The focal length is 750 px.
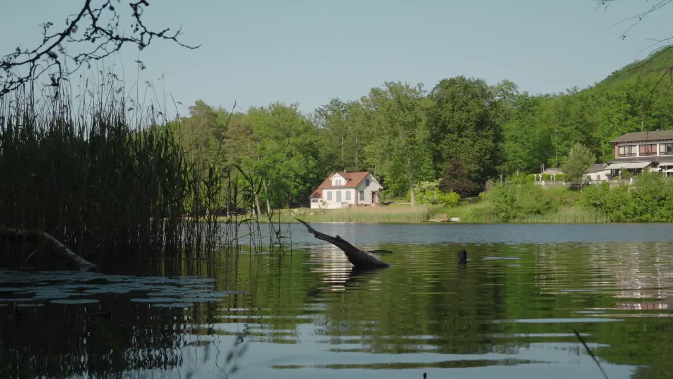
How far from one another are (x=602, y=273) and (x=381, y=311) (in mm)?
6245

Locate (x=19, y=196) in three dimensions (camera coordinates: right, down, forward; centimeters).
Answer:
(-422, 9, 998)

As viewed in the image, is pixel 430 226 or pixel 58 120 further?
pixel 430 226

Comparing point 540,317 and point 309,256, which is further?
point 309,256

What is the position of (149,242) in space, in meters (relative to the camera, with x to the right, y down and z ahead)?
(-2.95, 0.84, 11.84)

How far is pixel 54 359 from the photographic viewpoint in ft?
15.1

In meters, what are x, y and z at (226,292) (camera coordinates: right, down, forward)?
(-1.22, 1.15, 8.32)

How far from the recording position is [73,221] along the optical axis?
34.4 feet

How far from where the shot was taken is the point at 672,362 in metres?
4.34

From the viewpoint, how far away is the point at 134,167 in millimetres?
11617

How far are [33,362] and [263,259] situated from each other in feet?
35.2

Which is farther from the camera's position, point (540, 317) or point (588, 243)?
point (588, 243)

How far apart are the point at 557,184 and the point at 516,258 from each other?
208ft

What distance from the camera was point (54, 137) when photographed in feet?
34.0

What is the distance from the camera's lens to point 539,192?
2724 inches

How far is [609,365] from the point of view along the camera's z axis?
14.2 feet

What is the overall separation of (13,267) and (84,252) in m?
0.96

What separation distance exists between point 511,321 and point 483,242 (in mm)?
21826

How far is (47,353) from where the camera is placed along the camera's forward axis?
476 cm

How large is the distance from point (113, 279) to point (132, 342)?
371 cm

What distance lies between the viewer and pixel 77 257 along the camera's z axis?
9.81 m

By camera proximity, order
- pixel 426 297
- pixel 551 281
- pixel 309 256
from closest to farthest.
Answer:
pixel 426 297, pixel 551 281, pixel 309 256

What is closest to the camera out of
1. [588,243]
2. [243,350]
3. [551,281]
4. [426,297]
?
[243,350]
